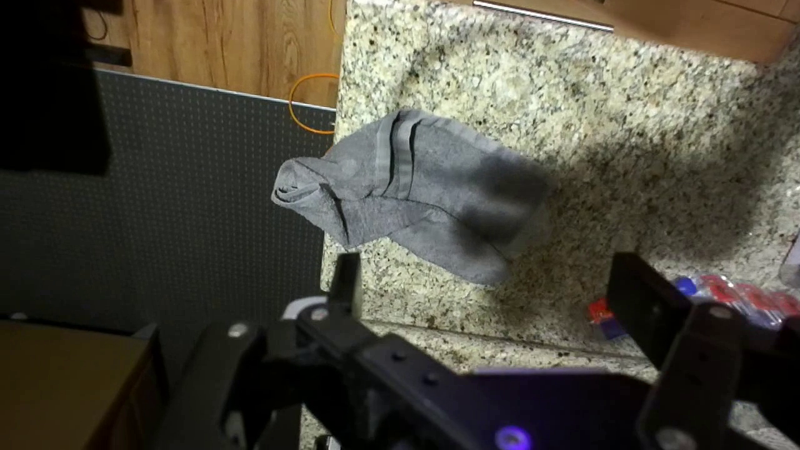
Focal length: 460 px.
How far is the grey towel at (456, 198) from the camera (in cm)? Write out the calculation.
Real size ≈ 38.0 cm
Endpoints: (306, 157), (544, 223)
Apparent size = √((544 - 306)² + (223 - 157)²) = 247 px
Depth = focal length × real size / apparent size = 460 × 38.0 / 247 = 70.8 cm
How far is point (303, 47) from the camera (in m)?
1.440
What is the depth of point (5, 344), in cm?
178.4
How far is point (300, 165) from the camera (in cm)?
66.6
